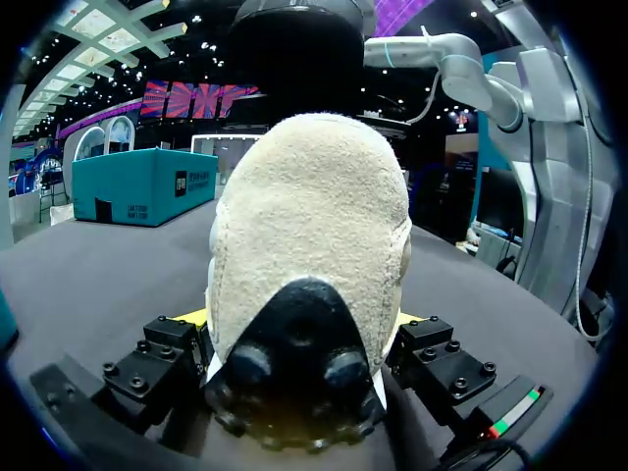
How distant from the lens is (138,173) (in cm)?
26.3

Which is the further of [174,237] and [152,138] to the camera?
[152,138]

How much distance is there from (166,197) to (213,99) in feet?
20.298

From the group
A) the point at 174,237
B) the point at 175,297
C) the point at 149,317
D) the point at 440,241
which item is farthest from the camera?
the point at 440,241

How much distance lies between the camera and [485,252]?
82.5cm

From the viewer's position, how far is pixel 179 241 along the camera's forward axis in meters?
0.258

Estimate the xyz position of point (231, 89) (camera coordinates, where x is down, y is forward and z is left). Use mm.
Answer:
(-4204, 4647, 2201)

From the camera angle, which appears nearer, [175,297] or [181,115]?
[175,297]

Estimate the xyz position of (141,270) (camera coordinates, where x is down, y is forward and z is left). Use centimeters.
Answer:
(3.8, 17.0, 17.8)

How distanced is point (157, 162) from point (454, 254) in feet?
1.888

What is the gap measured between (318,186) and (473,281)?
0.304 meters

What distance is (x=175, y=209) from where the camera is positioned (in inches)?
14.47

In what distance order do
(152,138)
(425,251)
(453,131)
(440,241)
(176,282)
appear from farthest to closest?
1. (152,138)
2. (453,131)
3. (440,241)
4. (425,251)
5. (176,282)

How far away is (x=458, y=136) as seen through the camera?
340.0cm

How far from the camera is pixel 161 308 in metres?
0.127

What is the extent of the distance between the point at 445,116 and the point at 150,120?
792.8 cm

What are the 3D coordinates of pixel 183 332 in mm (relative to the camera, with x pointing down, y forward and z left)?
(36, 61, 46)

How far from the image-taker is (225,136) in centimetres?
502.4

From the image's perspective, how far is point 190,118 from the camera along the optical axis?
4529 mm

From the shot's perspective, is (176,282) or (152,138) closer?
(176,282)

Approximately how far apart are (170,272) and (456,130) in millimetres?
5441

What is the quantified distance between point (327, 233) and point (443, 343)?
66 mm

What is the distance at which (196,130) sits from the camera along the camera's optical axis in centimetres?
472.9
